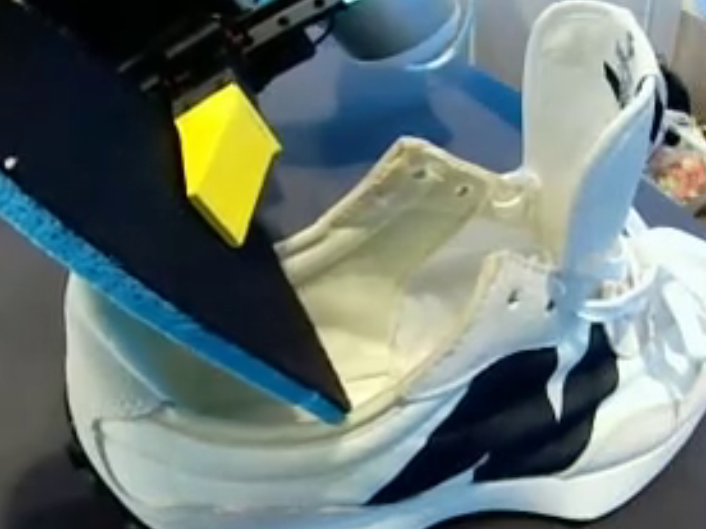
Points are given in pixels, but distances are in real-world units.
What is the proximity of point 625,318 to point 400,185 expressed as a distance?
0.287 ft

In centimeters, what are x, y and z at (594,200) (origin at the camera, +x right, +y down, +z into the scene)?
(5.9, -1.8, 12.4)

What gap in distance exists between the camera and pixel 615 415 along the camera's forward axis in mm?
171

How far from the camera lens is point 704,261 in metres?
0.198

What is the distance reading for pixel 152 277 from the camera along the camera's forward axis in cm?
7.3

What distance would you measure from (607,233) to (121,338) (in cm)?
12.6

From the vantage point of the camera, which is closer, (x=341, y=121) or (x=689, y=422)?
(x=689, y=422)

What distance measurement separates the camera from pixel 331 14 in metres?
0.192

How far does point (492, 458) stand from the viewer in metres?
0.158

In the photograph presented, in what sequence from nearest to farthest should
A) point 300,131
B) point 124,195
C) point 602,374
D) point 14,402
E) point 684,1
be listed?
point 124,195 < point 602,374 < point 14,402 < point 300,131 < point 684,1

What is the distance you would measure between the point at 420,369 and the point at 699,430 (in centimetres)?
18.6

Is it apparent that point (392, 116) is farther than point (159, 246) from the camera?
Yes

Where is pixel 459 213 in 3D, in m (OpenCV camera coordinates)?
(0.036, -0.018, 0.183)

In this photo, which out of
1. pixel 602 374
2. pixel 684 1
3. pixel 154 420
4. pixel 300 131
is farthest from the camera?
pixel 684 1

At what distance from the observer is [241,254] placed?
0.126 metres

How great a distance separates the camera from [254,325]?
0.100 metres

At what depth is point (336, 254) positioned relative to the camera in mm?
182

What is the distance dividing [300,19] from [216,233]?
0.358 feet

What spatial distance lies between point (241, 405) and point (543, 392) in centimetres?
9.2

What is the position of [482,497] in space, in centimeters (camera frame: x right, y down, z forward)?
(4.7, 8.0, 17.3)

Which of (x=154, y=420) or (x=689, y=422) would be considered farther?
(x=689, y=422)

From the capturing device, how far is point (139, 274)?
0.230 ft
